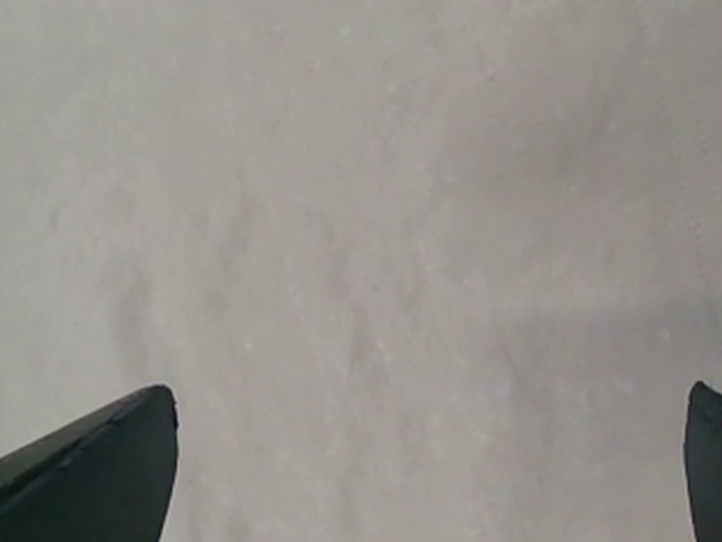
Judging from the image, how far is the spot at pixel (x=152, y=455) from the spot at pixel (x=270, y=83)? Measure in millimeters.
125
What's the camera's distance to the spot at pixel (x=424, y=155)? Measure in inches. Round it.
9
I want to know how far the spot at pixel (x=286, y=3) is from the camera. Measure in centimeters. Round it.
23
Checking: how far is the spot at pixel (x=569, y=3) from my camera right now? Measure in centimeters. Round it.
21
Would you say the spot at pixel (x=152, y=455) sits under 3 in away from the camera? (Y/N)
N
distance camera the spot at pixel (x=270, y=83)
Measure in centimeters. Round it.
24
